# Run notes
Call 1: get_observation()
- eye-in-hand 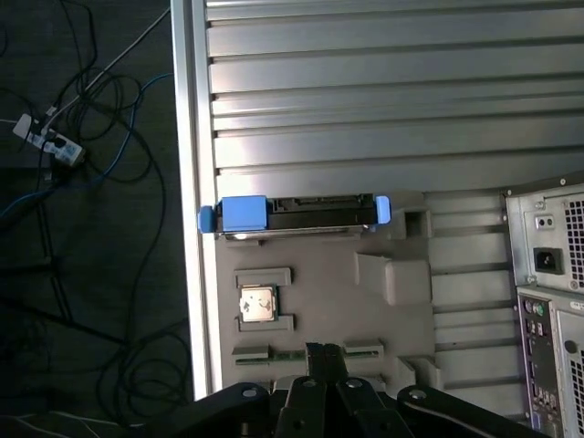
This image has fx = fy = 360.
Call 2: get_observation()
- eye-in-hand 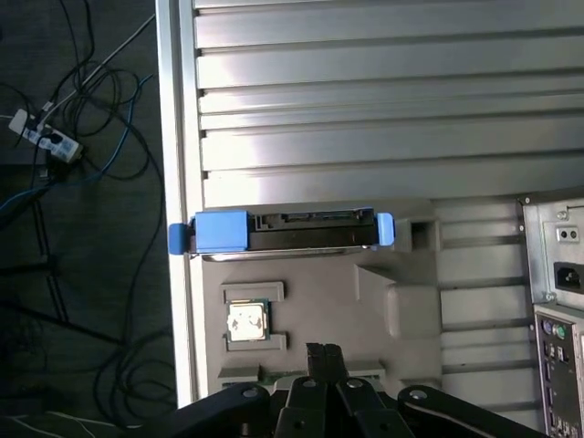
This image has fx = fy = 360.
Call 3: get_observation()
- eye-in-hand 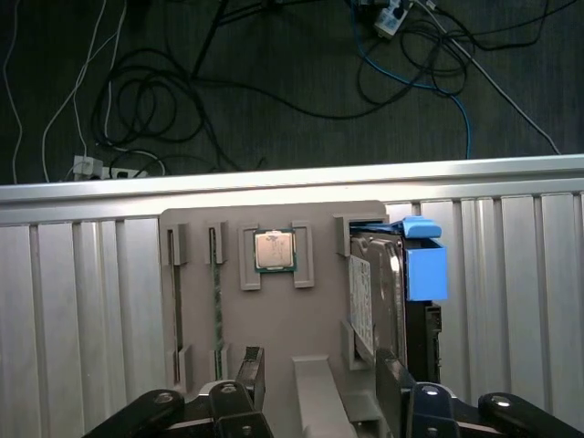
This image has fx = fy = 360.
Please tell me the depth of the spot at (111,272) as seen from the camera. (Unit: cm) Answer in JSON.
{"estimate_cm": 33.4}
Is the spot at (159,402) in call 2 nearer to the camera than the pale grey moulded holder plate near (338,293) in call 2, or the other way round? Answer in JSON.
{"estimate": "pale grey moulded holder plate near (338,293) in call 2"}
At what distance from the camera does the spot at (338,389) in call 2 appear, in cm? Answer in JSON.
{"estimate_cm": 11.2}
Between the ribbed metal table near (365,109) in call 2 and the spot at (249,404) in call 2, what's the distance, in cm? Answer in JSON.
{"estimate_cm": 30.4}
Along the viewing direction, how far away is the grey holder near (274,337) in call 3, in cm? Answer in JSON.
{"estimate_cm": 32.9}
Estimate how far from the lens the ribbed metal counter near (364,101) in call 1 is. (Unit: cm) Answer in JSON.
{"estimate_cm": 38.2}
